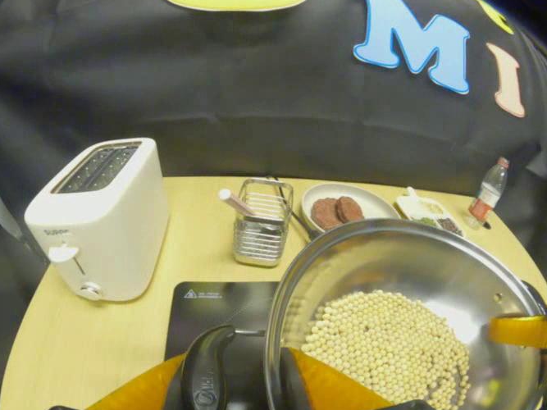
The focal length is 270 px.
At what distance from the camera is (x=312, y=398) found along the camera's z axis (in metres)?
0.080

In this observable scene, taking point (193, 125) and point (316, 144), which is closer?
point (193, 125)

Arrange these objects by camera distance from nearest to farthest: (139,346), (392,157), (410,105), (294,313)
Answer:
(294,313) < (139,346) < (410,105) < (392,157)

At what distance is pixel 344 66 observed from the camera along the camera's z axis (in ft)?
1.618

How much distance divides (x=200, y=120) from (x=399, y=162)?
1.696 feet

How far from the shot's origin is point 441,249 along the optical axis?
0.233 m

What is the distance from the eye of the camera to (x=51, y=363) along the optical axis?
183 mm

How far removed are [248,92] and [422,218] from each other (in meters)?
0.499

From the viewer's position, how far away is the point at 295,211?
1.732 ft

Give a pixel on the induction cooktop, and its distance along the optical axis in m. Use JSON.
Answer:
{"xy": [216, 306], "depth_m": 0.272}

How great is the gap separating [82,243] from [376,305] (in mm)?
313

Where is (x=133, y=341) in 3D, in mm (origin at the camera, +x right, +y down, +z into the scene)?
(-174, 193, 253)

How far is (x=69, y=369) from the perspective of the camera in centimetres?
18.8

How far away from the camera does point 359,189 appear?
593 mm

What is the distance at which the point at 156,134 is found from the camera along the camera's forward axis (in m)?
0.525

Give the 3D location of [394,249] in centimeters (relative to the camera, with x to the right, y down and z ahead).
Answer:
(12.4, 4.6, 24.1)

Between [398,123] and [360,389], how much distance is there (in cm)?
66.0

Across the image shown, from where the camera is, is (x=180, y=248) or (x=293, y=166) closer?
(x=180, y=248)
